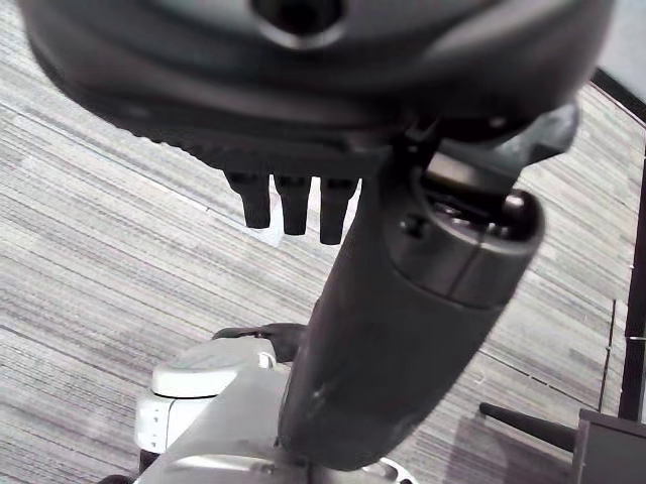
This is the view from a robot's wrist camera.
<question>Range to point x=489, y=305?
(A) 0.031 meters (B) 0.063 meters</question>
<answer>(B) 0.063 meters</answer>
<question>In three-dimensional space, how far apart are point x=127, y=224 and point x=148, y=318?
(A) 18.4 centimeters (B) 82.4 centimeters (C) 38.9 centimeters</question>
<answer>(A) 18.4 centimeters</answer>
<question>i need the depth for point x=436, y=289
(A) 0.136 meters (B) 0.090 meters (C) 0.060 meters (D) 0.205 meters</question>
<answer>(C) 0.060 meters</answer>
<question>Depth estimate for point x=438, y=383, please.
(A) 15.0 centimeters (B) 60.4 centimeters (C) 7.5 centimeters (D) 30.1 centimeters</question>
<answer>(C) 7.5 centimeters</answer>
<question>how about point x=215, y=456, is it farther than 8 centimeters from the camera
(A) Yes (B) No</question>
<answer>(A) Yes</answer>
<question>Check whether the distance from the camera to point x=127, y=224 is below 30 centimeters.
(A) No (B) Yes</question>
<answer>(A) No</answer>
